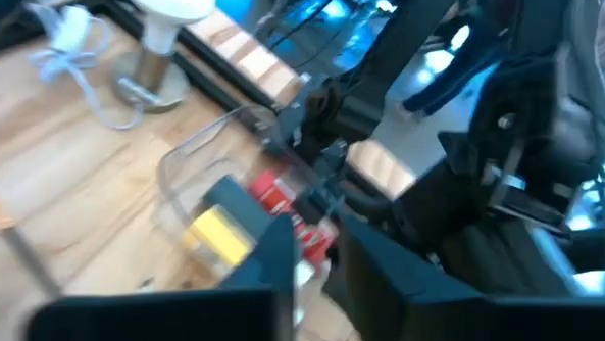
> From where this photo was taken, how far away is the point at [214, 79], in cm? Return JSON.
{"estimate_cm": 52.6}
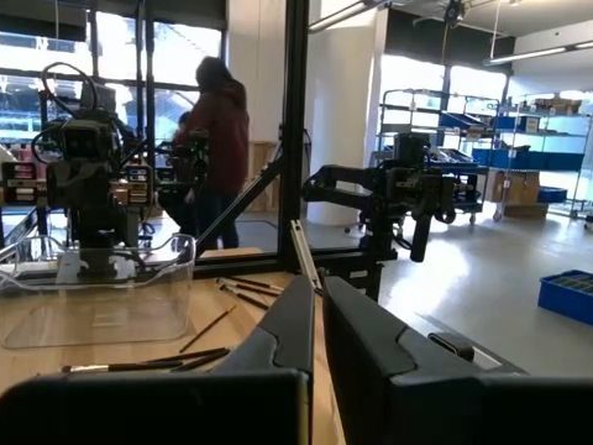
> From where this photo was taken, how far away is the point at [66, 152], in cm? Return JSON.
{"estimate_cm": 51.0}
